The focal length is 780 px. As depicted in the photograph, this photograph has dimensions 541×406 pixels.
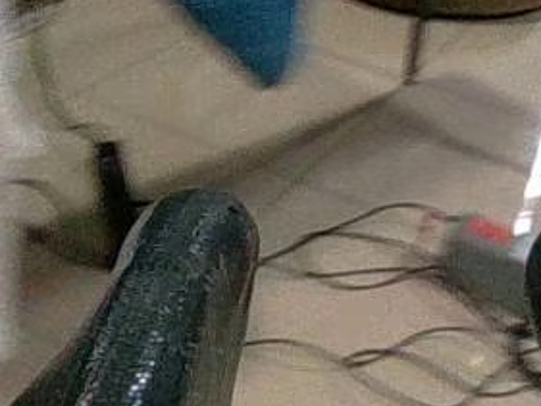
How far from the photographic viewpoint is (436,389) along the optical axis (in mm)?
973

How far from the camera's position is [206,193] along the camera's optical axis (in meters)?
0.10

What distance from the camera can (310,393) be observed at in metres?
0.96

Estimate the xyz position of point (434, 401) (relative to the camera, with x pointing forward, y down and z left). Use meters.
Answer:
(0.961, 0.245, -0.204)

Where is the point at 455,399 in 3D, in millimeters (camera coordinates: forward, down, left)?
(964, 244, -231)

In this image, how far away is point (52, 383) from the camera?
6.6 centimetres

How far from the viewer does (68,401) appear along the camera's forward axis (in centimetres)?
6.3

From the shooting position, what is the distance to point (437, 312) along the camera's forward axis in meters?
1.07

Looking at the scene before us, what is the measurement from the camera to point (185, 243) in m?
0.08

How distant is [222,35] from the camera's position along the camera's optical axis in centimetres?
41.1

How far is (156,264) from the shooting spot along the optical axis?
7.8 centimetres
